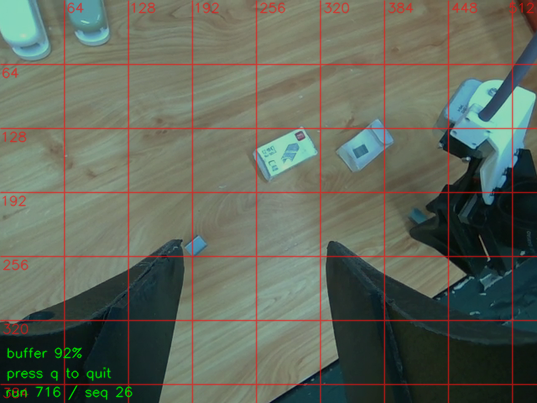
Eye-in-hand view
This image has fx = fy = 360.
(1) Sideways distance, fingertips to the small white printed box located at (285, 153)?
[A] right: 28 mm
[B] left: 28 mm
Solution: A
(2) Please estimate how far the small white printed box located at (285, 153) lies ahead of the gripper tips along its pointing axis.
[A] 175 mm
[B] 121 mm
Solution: A
